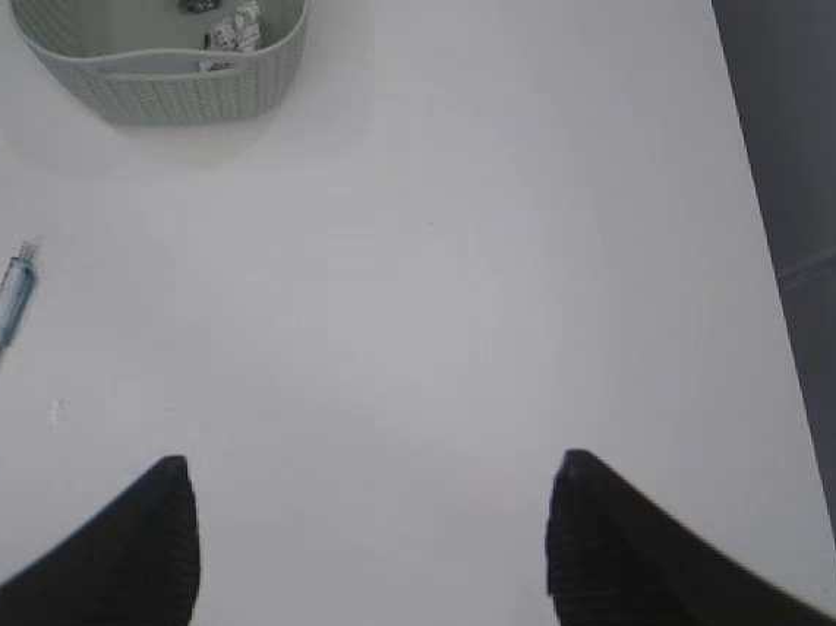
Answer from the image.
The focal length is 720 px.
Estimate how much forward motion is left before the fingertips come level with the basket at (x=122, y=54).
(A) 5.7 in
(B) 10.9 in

(B) 10.9 in

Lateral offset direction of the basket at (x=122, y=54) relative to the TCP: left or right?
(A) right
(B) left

(B) left

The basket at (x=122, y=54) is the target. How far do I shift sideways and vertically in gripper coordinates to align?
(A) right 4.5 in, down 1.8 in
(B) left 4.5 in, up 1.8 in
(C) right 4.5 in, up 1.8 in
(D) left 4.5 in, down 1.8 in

(B) left 4.5 in, up 1.8 in

